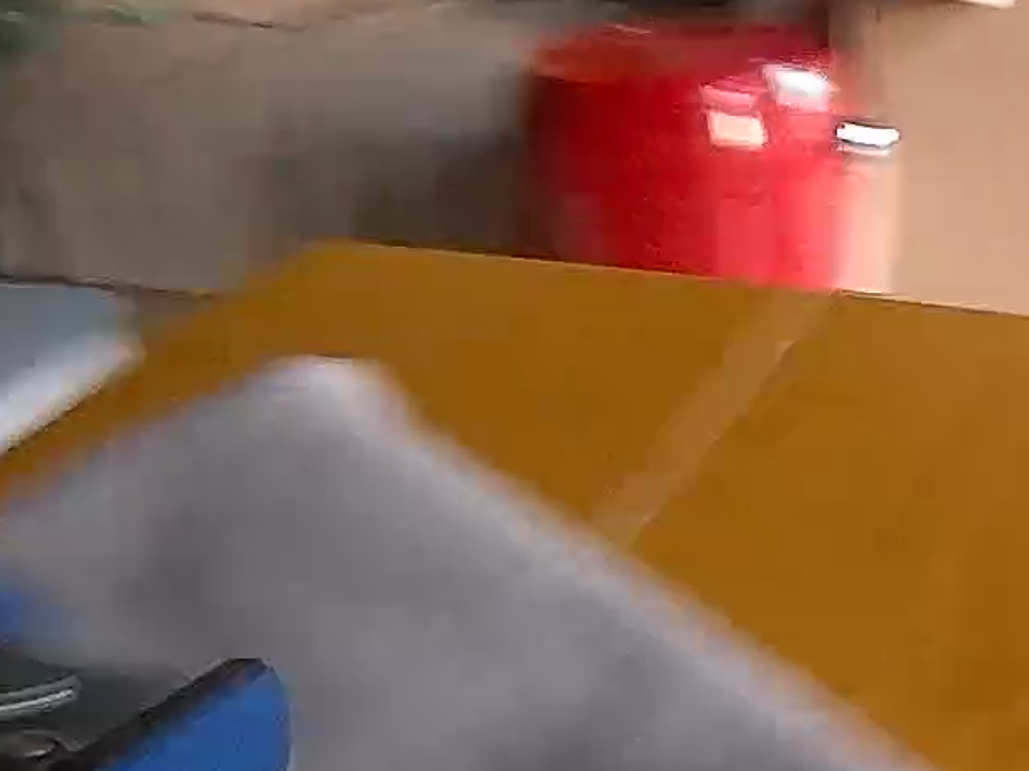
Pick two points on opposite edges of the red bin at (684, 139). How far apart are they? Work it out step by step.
Physical size: about 21.5 cm
Edge pixels: (530, 153), (841, 153)
Size in pixels = 841 - 530 = 311 px
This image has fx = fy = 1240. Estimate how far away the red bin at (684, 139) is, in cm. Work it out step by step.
Distance from the camera = focal length * physical size / size in pixels = 1240 * 21.5 / 311 = 85.7 cm
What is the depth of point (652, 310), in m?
0.517
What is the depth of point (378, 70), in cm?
131.3
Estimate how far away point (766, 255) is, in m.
0.849
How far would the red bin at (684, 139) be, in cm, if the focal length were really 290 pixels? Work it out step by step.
Distance from the camera = focal length * physical size / size in pixels = 290 * 21.5 / 311 = 20.0 cm
